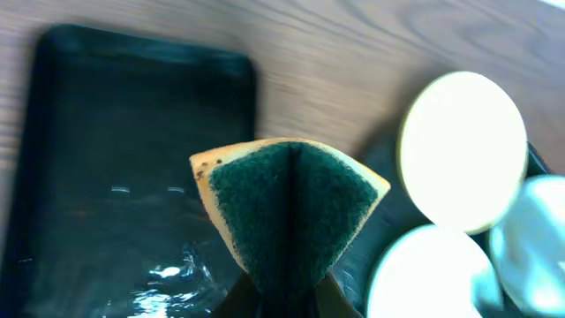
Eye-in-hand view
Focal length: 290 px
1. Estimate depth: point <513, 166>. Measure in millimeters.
386 mm
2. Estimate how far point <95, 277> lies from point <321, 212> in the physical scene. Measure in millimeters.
265 mm
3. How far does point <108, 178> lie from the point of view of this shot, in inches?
10.1 in
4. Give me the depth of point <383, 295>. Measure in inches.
12.5 in
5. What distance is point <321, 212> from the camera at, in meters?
0.068 m
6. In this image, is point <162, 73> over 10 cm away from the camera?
Yes
